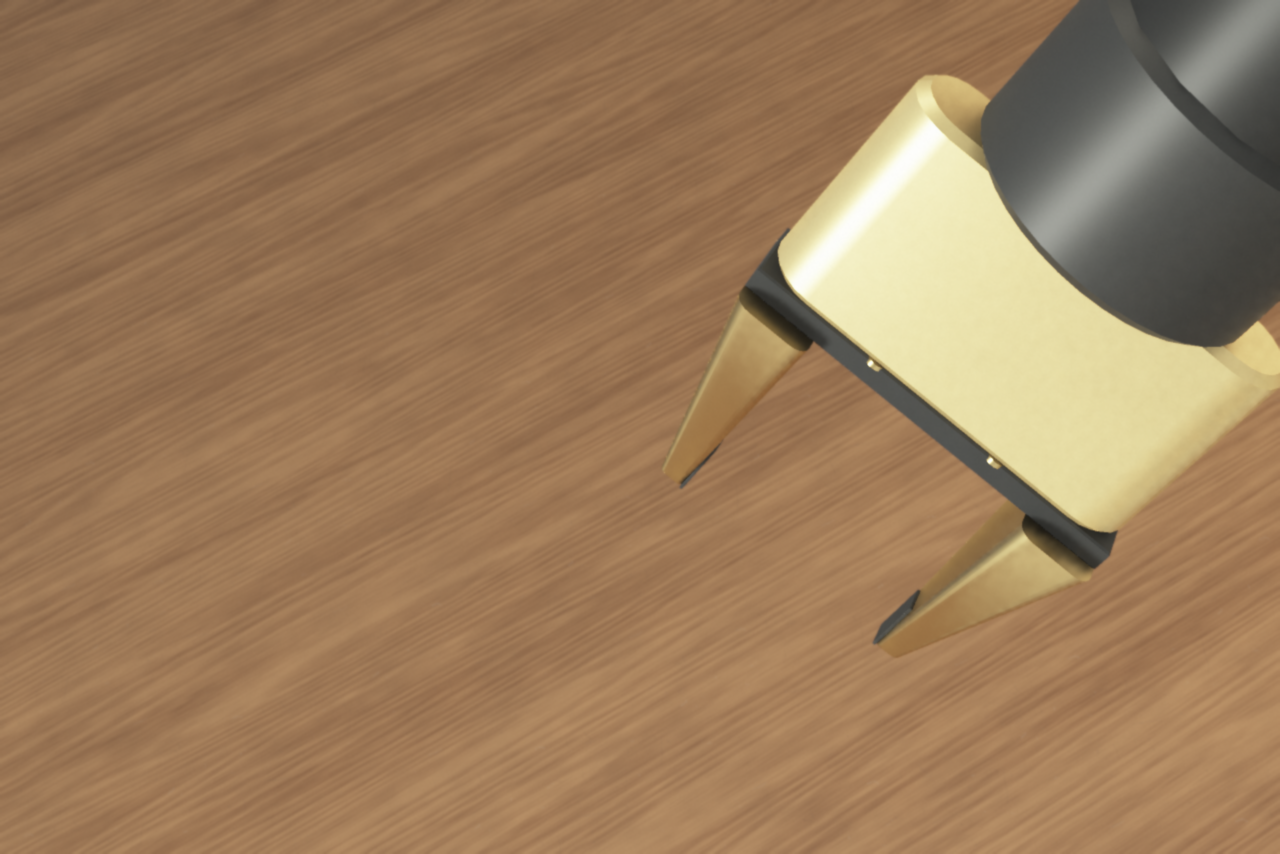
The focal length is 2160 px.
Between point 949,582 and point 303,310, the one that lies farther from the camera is point 303,310.
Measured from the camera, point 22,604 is 1.8m away.
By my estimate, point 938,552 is 1.7m from the camera.
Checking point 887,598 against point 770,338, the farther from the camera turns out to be point 887,598.
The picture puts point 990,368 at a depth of 0.5m.
